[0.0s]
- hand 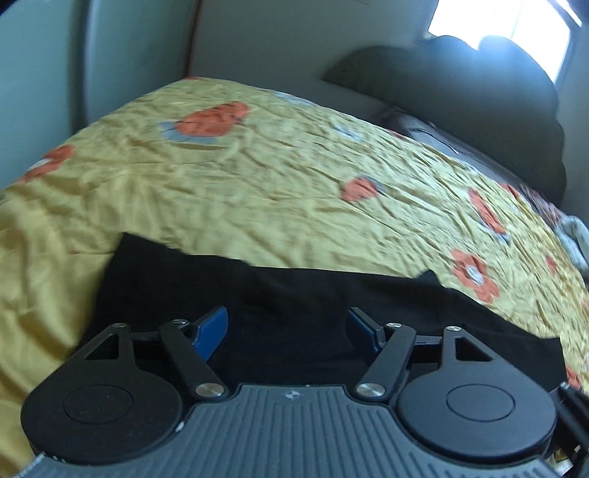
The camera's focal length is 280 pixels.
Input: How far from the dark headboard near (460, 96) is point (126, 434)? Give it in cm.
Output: 169.3 cm
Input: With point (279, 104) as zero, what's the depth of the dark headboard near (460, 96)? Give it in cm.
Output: 55.1 cm
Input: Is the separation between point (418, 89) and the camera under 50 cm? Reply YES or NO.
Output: NO
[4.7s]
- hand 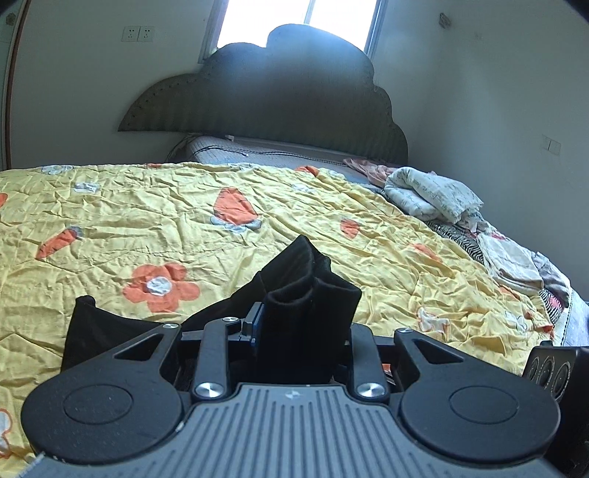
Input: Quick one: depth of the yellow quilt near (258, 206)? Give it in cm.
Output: 59.7 cm
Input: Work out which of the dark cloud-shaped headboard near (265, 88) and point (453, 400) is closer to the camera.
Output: point (453, 400)
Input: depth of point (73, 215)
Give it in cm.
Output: 38.7 cm
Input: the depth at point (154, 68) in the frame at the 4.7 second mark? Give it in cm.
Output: 106.4 cm
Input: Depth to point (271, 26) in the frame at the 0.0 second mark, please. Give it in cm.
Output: 105.0 cm
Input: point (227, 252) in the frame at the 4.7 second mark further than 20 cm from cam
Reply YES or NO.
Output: YES
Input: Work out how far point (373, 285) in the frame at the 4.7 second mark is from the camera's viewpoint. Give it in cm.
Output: 43.4 cm
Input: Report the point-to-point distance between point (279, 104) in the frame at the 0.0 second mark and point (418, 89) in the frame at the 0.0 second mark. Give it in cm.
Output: 104.3 cm
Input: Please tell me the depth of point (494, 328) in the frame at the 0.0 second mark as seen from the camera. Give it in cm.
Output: 24.2 cm
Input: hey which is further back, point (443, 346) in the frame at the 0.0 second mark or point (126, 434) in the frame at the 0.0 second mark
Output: point (443, 346) in the frame at the 0.0 second mark
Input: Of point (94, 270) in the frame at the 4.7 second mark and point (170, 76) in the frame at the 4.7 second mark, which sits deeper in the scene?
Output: point (170, 76) in the frame at the 4.7 second mark
